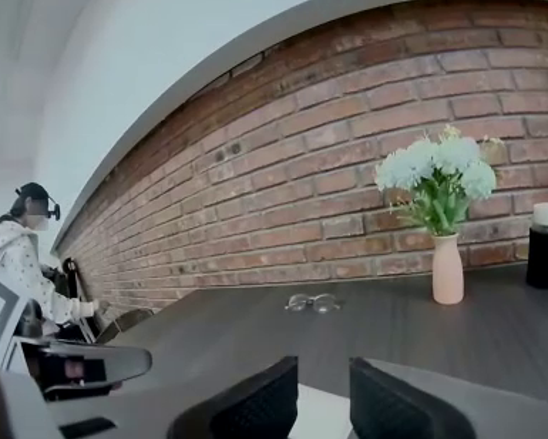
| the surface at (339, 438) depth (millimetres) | 131 |
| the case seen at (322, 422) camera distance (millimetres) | 148 |
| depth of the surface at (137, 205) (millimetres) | 1045 |
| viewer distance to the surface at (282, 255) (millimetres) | 641 |
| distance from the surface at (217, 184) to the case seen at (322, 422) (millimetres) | 701 |
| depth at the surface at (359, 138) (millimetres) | 483 |
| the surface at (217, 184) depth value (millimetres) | 734 |
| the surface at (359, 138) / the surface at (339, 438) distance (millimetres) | 553 |
